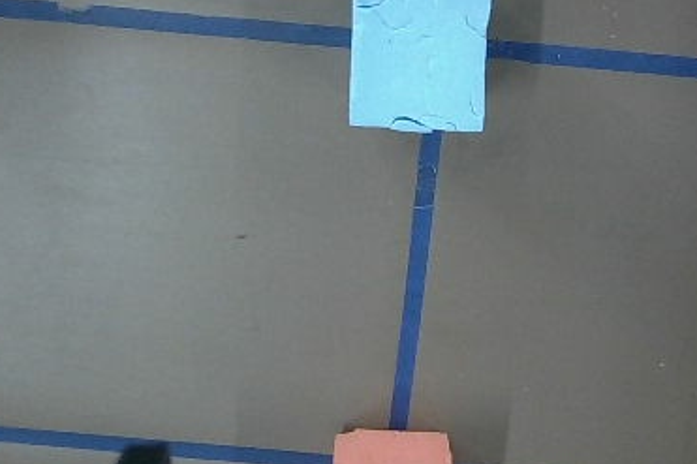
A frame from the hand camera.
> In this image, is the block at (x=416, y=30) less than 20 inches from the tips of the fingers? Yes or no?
yes
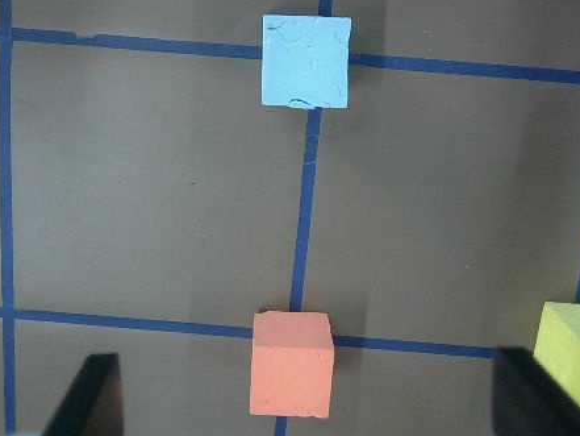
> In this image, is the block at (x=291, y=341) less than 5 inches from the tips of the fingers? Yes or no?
no
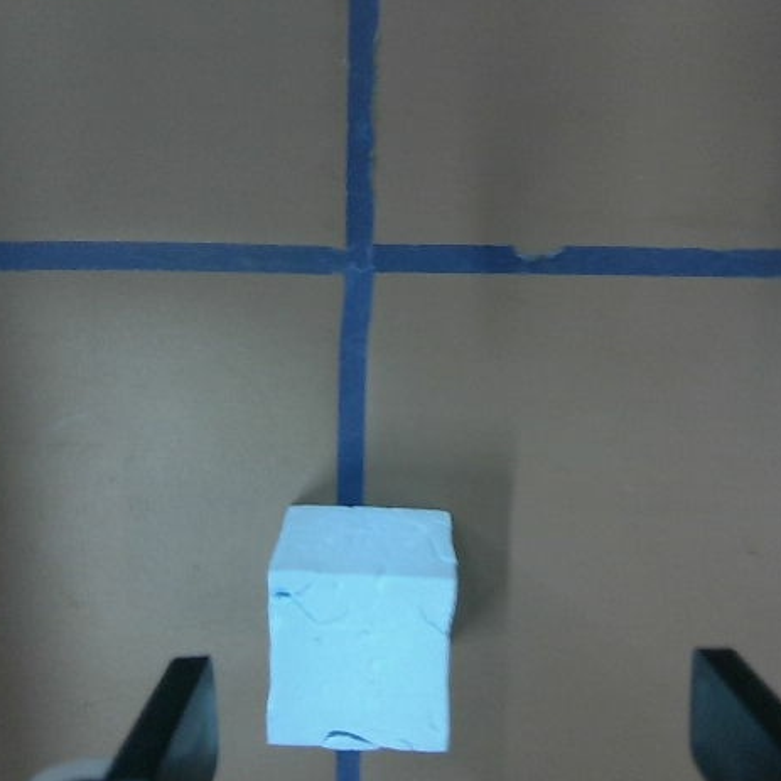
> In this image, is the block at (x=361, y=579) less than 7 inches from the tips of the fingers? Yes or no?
yes
